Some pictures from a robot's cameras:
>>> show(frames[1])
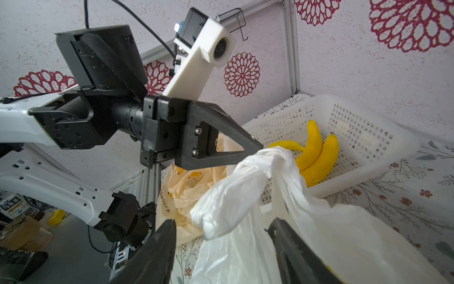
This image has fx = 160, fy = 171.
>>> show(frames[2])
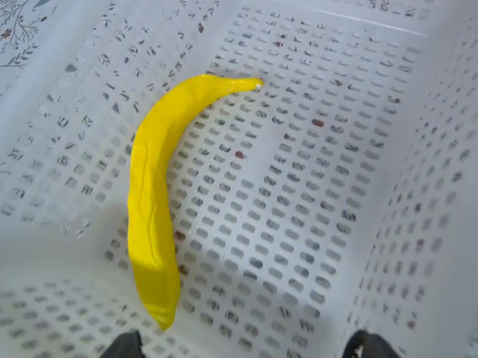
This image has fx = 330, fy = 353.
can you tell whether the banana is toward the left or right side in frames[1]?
Right.
